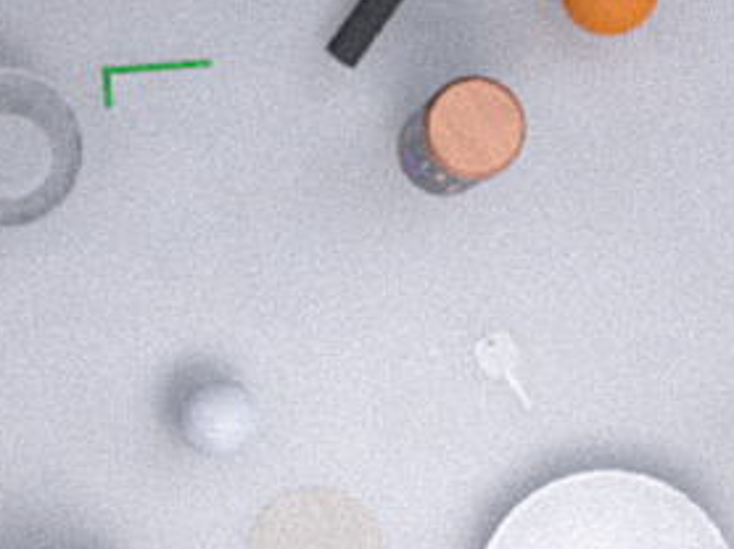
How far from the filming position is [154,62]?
1.204 meters

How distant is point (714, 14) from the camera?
49.38 inches

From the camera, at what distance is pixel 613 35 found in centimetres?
121.4

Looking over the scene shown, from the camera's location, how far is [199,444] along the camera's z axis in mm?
1150

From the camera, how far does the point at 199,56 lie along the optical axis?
1.208 m

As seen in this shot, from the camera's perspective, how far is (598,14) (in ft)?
3.909

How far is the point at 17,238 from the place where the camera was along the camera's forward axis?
1.187 m
